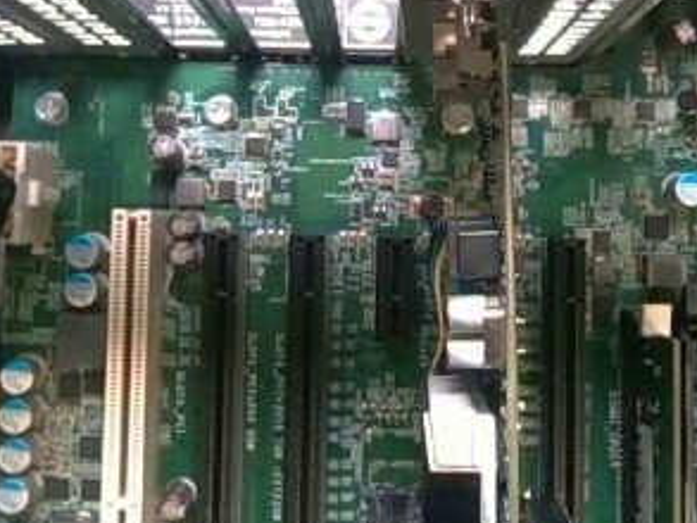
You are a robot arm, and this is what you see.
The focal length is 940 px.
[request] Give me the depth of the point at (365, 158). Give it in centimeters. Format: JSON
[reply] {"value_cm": 22.9}
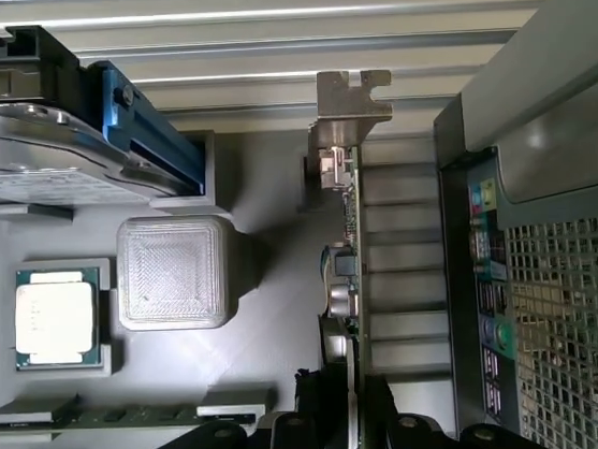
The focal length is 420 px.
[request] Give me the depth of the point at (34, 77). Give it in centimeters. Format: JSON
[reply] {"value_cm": 10.0}
